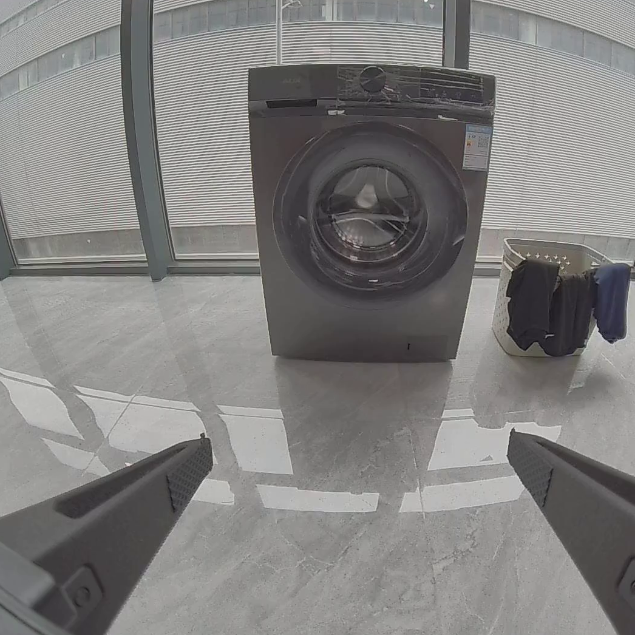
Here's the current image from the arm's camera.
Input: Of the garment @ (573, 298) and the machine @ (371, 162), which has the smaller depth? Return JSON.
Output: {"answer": "machine"}
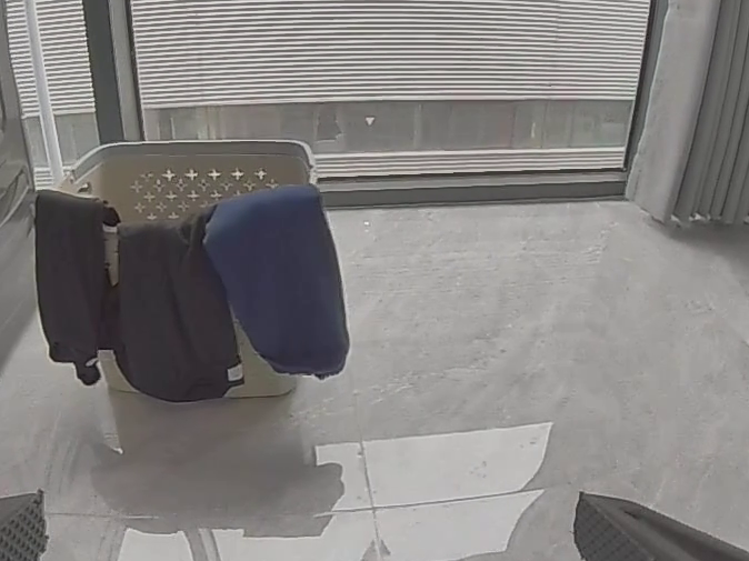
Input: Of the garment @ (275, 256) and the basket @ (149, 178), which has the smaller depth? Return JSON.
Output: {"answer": "garment"}
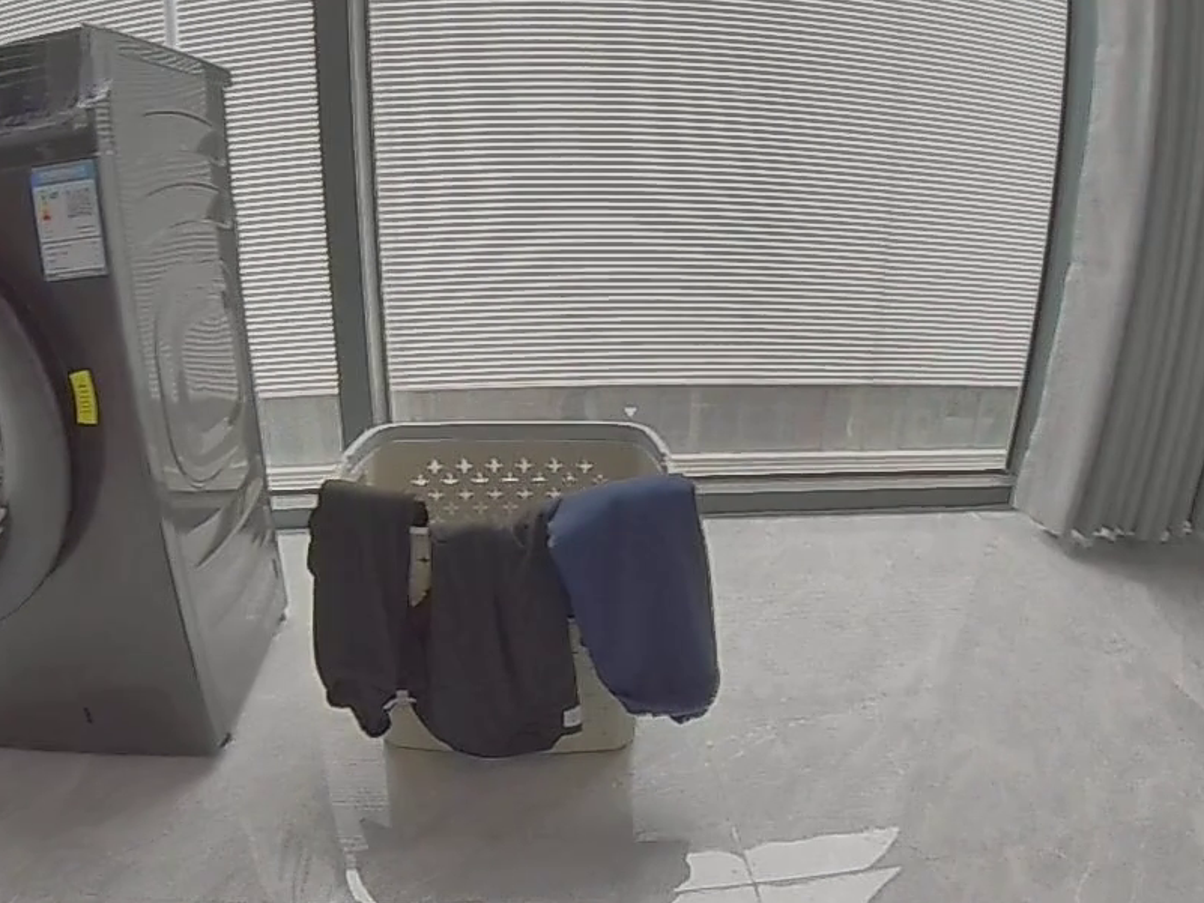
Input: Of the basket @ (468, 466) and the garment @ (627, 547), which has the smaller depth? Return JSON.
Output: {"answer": "garment"}
